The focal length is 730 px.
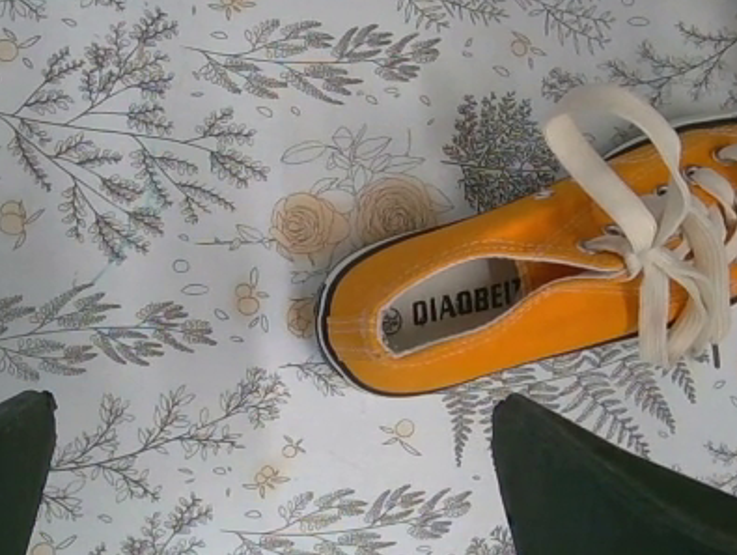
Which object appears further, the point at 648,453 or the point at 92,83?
the point at 648,453

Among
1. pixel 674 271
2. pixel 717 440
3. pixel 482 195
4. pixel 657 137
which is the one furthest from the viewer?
pixel 717 440

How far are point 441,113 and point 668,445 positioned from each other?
19.1 cm

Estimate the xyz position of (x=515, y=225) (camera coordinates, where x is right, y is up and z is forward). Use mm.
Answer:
(54, 19, 280)

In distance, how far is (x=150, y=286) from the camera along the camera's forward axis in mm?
291

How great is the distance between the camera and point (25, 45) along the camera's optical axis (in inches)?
11.11

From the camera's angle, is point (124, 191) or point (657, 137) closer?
point (657, 137)

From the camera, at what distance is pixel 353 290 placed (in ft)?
0.889

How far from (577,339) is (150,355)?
173 mm

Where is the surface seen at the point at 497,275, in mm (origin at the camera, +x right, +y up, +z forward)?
(51, 0, 302)

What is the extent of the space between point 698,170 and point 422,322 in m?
0.129

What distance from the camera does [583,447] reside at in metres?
0.113

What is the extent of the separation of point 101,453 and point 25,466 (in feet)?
0.543

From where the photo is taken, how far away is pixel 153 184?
0.294 metres

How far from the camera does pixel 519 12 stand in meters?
0.347

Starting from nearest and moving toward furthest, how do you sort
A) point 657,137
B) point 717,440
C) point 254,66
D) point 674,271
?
point 657,137 → point 674,271 → point 254,66 → point 717,440

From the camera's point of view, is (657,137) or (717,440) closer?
(657,137)

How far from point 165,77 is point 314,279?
0.342 feet

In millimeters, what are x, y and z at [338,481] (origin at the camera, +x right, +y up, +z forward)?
(-13, -88, 309)

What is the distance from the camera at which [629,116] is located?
0.231 meters

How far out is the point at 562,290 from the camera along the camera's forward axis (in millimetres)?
281

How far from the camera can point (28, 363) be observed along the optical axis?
0.275 m

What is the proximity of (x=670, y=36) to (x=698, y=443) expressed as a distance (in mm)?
196
